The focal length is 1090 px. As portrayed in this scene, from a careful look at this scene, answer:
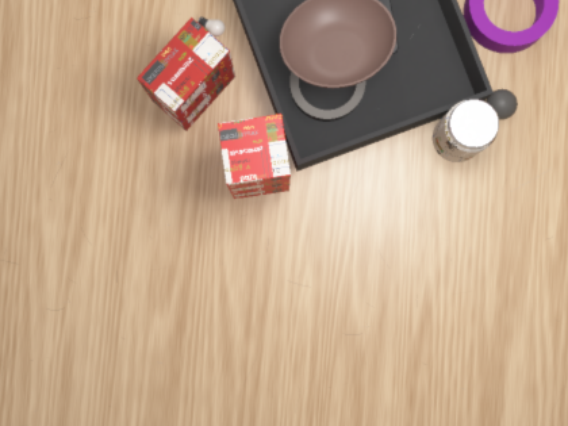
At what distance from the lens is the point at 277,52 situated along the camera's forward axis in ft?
4.791

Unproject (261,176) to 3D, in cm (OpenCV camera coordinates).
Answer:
(-2.6, -4.2, 124.5)

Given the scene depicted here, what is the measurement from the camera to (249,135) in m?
1.248

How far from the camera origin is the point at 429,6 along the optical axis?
1465 mm

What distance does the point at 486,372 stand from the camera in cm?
143.5

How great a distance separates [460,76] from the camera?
145.8 centimetres

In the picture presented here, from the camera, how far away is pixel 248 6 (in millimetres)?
1464

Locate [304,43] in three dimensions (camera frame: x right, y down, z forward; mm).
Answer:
(27, -219, 1416)

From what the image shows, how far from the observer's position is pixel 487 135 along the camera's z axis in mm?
1321

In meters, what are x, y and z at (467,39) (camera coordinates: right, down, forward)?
(0.229, -0.218, 1.390)

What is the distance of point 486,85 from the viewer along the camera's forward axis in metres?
1.385

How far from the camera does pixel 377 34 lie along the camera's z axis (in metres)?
1.403
